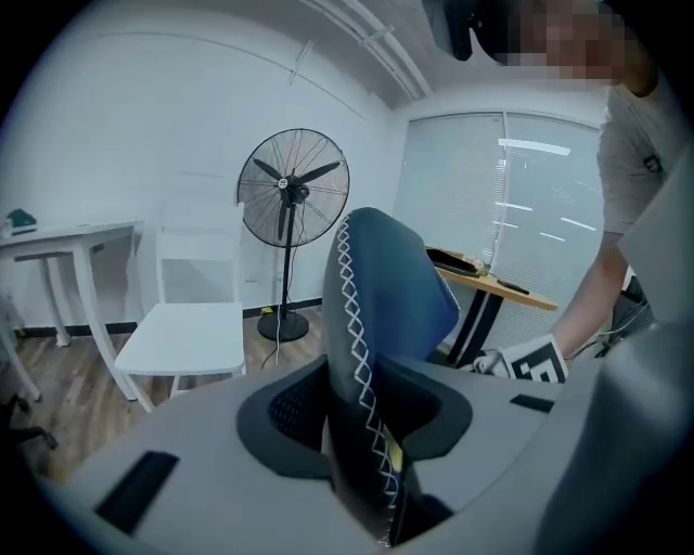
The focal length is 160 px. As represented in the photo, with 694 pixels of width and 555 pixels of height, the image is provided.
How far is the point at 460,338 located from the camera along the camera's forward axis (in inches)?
41.78

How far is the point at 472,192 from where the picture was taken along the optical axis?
116.7cm

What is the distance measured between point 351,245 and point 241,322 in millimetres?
591

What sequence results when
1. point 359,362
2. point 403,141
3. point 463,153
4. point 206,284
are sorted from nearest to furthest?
point 359,362 < point 206,284 < point 463,153 < point 403,141

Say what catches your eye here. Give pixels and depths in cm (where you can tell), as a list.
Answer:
- standing fan (290, 206): 98.1 cm
- white chair (183, 324)

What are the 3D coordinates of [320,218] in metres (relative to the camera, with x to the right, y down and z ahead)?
(-0.179, -0.354, 0.976)

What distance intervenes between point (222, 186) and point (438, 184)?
1.821m

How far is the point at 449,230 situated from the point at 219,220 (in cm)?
167.5

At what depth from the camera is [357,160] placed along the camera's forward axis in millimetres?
1489

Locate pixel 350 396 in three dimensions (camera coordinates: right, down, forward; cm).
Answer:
(0.1, 6.8, 7.9)

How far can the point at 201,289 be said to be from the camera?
0.903 m

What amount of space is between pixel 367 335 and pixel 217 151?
1.355 meters

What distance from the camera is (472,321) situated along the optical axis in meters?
1.008

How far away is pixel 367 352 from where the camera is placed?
0.089 meters

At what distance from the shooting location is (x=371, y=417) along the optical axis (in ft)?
0.244

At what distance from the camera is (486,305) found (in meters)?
0.667

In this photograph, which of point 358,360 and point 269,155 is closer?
point 358,360

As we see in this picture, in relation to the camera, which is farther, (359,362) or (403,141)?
(403,141)
